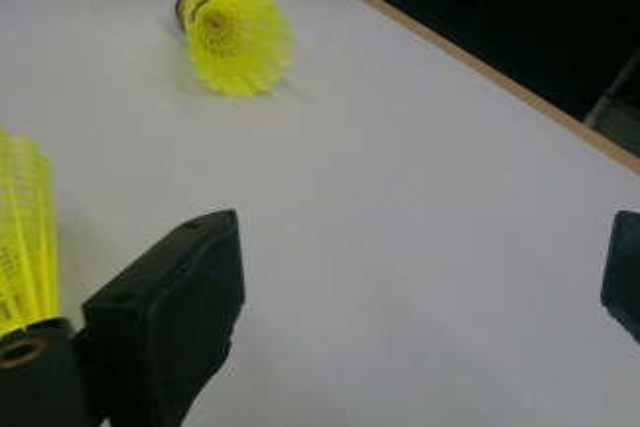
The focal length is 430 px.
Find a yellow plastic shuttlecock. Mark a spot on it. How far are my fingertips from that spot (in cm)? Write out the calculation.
Where the fingertips would meet: at (418, 227), depth ≈ 11.2 cm
Yellow plastic shuttlecock: at (233, 20), depth ≈ 28.2 cm
Ahead = object depth − fingertip depth = 28.2 − 11.2 = 17.0 cm
Right of the fingertips ≈ -10.9 cm
Down from the fingertips ≈ -12.7 cm
Distance = √(ahead² + right² + down²) = √(17.0² + (-10.9)² + (-12.7)²) = 23.9 cm
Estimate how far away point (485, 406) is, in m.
0.17
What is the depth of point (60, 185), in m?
0.18
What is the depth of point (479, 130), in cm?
35.1
